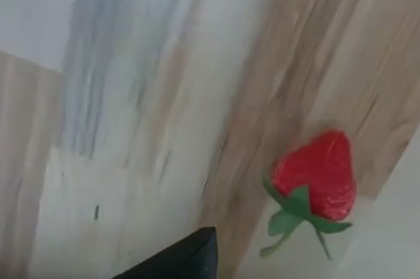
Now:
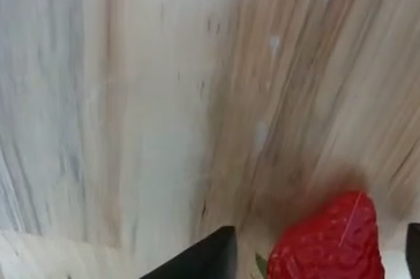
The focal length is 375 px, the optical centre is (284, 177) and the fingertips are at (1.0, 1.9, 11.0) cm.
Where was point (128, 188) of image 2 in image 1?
[175, 117]
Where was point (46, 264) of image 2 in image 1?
[82, 190]
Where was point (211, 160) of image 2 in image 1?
[240, 100]
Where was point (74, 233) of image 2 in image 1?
[119, 157]
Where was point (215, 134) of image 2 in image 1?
[246, 78]
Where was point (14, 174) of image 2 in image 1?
[93, 97]
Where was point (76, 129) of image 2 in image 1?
[153, 64]
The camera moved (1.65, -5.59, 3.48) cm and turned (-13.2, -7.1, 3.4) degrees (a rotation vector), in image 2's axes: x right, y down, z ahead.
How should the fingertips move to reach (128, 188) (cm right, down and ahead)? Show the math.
Same point in image 1: (175, 117)
Lens distortion: small
Without the rotation = (175, 117) rotated by (13.2, 7.1, -3.4) degrees = (213, 32)
Parallax in y = 32 − 188 = -156 px
Pixels from centre = 32 − 177 = -145 px
Depth = (focal length × move down − pixels from centre × move ahead) ÷ parallax = (375 × (-5.59) − (-145) × 3.48) ÷ (-156) = (-2096.25 − (-504.6)) ÷ (-156) = -1591.65 ÷ (-156) = 10.2 cm
Right of the camera = (x − centre x) × depth ÷ focal length = (128 − 284) × 10.2 ÷ 375 = -4.2 cm
Down from the camera = (y − centre y) × depth ÷ focal length = (188 − 177) × 10.2 ÷ 375 = 0.3 cm
Offset = (right, down, depth) − fingertips = (-4.2, 0.3, 10.2) − (1.0, 1.9, 11.0) = (-5.2, -1.6, -0.8) cm
If I closed now, would that point be between the fingertips? no
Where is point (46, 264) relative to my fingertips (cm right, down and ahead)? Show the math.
Same point in image 1: (82, 190)
Lens distortion: small
Without the rotation = (82, 190) rotated by (13.2, 7.1, -3.4) degrees = (135, 115)
Parallax in y = 115 − 264 = -149 px
Pixels from centre = 115 − 177 = -62 px
Depth = (focal length × move down − pixels from centre × move ahead) ÷ parallax = (375 × (-5.59) − (-62) × 3.48) ÷ (-149) = (-2096.25 − (-215.76)) ÷ (-149) = -1880.49 ÷ (-149) = 12.6 cm
Right of the camera = (x − centre x) × depth ÷ focal length = (46 − 284) × 12.6 ÷ 375 = -8.0 cm
Down from the camera = (y − centre y) × depth ÷ focal length = (264 − 177) × 12.6 ÷ 375 = 2.9 cm
Offset = (right, down, depth) − fingertips = (-8.0, 2.9, 12.6) − (1.0, 1.9, 11.0) = (-9.0, 1.0, 1.6) cm
If I closed now, would that point be between the fingertips? no
